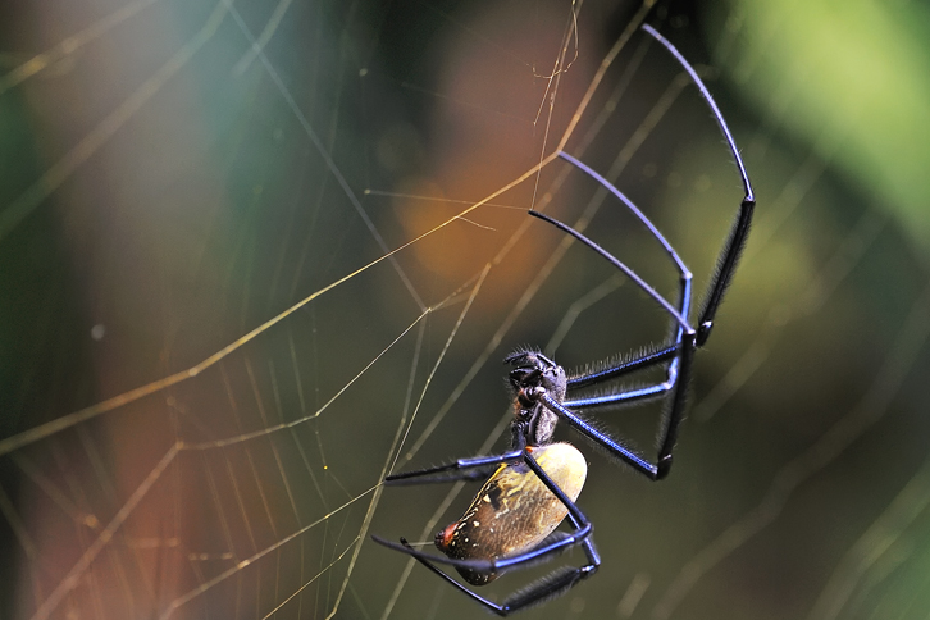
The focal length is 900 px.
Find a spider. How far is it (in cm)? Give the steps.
Position in the image: (537, 414)
Endpoints: (470, 593), (737, 147)
Span in the image = sqrt((737 - 470)^2 + (593 - 147)^2) = 520 px
Physical span ≈ 8.2 cm
Distance = focal length * physical span / span in the image = 900 * 8.2 / 520 = 14.2 cm
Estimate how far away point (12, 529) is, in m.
0.121
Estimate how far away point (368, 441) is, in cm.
14.2
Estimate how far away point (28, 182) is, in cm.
10.2
